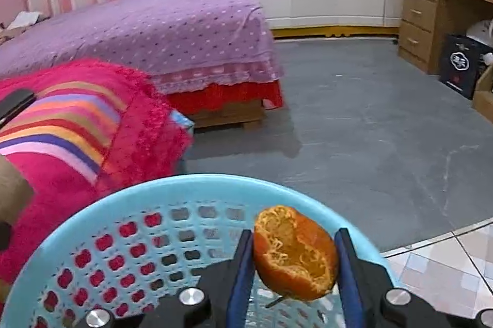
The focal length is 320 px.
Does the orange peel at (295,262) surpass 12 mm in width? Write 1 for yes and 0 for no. 1
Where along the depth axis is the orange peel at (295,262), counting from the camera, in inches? About 4 in
